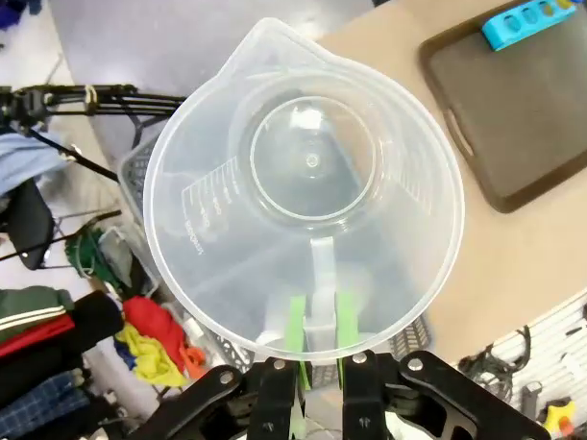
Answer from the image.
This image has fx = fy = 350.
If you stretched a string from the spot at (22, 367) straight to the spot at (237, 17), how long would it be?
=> 1620 mm
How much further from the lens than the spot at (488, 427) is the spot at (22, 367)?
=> 755 mm
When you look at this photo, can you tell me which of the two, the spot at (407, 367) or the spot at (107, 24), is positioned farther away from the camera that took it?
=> The spot at (107, 24)
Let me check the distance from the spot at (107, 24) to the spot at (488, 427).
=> 2118 mm
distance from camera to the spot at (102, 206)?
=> 1754 mm
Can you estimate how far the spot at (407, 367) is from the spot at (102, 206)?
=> 1996 mm
